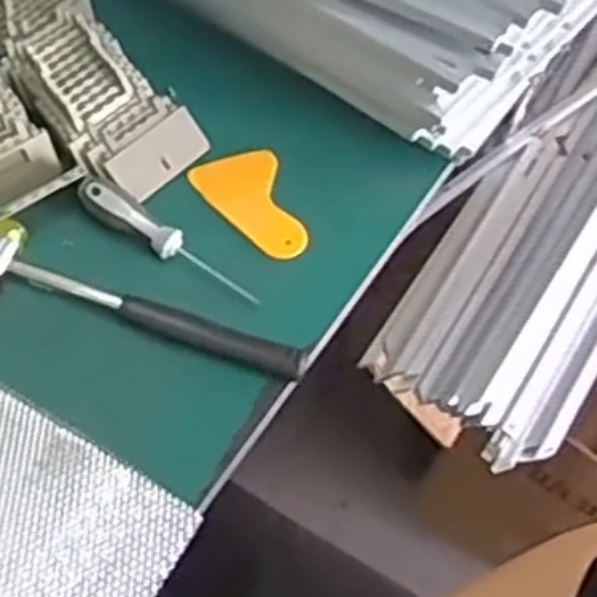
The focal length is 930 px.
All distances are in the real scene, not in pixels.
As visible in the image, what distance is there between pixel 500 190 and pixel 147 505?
1.799 ft

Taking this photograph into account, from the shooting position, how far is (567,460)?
946 mm

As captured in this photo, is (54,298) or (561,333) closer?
(54,298)

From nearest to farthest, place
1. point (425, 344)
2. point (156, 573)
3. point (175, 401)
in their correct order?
point (156, 573) < point (175, 401) < point (425, 344)

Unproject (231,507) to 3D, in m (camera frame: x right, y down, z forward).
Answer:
(-0.054, 0.163, 0.741)

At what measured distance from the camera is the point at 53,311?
0.660 meters

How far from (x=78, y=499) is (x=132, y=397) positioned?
0.327 ft

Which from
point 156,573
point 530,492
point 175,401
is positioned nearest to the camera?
point 156,573

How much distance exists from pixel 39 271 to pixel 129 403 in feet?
0.378

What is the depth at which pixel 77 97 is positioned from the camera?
2.267 ft

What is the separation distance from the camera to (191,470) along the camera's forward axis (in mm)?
656

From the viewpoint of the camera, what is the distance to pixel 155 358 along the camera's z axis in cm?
64.3

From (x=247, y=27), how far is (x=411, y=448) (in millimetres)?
641

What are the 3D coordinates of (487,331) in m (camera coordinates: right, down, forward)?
(0.168, 0.029, 0.875)

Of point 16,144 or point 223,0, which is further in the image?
point 223,0

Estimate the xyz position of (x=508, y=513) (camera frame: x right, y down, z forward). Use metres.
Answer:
(0.216, 0.224, 1.034)

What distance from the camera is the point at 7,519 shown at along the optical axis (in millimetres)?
570

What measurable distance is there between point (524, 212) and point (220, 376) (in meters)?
0.456

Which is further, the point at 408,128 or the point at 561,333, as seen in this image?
the point at 561,333

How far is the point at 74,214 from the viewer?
0.672 metres

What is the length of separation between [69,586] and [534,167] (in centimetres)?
65.8

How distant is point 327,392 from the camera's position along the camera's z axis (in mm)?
1222

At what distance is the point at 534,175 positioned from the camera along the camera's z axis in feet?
3.251
